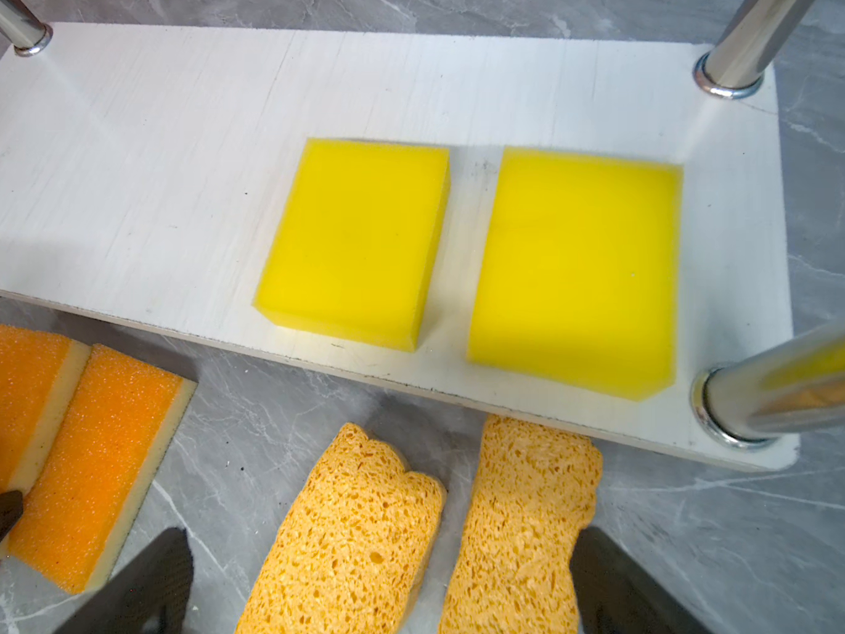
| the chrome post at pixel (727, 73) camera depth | 7.9 inches |
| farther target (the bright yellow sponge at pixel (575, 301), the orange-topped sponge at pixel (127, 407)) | The orange-topped sponge |
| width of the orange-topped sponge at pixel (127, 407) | 2.4 inches |
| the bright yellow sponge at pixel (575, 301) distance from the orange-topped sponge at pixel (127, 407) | 9.9 inches |
